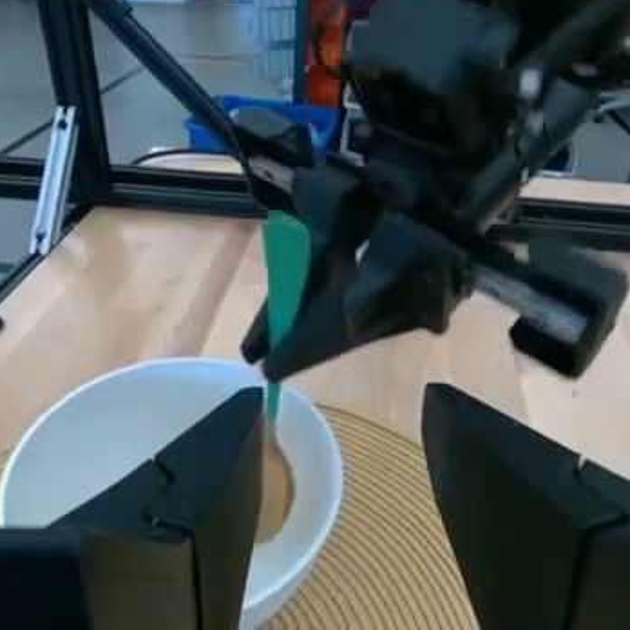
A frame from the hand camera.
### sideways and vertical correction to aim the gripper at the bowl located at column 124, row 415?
Left: 0.098m / down: 0.109m

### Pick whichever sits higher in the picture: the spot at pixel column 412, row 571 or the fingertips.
The fingertips

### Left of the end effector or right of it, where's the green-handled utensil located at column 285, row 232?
Left

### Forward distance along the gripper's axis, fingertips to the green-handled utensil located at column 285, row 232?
0.111m

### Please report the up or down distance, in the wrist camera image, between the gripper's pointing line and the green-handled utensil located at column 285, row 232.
Up: 0.007m

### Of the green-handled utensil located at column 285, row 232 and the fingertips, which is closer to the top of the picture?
The green-handled utensil located at column 285, row 232

